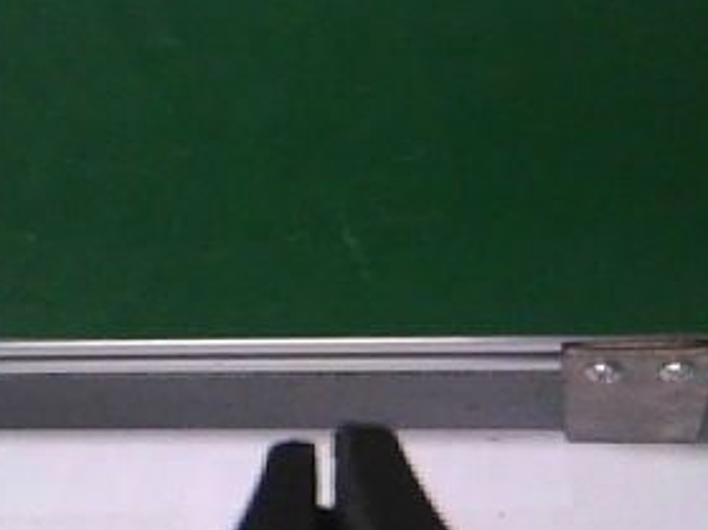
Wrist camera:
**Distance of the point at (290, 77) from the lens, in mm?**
Approx. 312 mm.

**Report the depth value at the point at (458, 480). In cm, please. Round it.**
Approx. 33 cm.

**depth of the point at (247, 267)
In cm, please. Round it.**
Approx. 29 cm.

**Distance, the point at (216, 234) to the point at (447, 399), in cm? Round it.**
Approx. 7 cm.

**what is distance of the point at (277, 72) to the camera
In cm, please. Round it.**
Approx. 31 cm.

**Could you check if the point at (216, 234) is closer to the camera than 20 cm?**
No.

